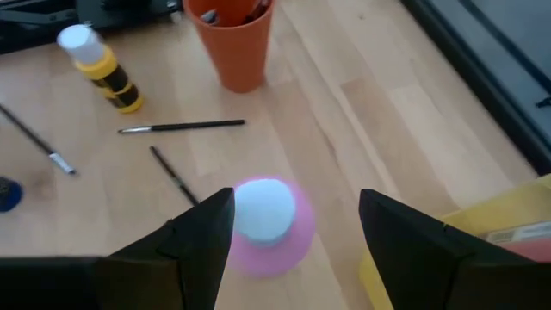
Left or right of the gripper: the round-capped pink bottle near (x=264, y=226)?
left
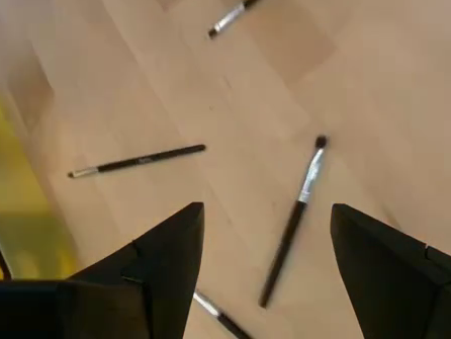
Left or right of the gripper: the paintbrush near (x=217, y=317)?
left
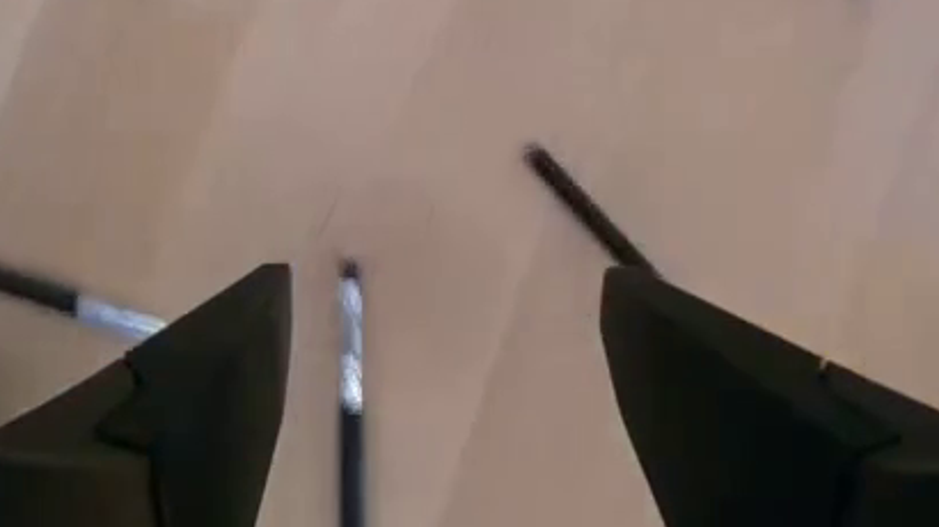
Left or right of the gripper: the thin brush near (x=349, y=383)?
left
